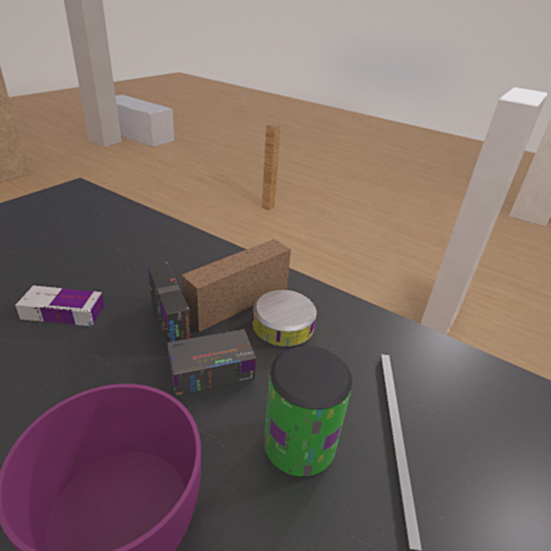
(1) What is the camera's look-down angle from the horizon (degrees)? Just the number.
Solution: 35
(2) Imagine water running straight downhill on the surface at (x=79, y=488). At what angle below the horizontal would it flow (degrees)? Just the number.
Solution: 0
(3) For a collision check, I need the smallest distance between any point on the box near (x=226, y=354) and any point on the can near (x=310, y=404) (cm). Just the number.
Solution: 6.2
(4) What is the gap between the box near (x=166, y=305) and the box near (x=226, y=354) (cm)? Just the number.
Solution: 1.2
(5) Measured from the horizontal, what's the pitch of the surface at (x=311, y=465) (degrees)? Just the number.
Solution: 90
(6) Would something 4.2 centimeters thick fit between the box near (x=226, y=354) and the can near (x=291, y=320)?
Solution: no
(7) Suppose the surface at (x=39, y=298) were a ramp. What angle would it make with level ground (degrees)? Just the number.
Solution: 0
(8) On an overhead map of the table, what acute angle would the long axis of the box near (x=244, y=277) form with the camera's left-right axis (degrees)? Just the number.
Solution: 42
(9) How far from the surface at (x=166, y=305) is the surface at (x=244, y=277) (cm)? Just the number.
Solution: 11.9
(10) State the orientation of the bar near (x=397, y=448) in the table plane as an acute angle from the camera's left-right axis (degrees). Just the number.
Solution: 84
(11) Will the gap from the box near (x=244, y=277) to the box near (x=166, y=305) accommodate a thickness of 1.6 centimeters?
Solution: no
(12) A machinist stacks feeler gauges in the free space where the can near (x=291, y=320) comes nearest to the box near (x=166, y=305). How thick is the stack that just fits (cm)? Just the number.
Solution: 8.7
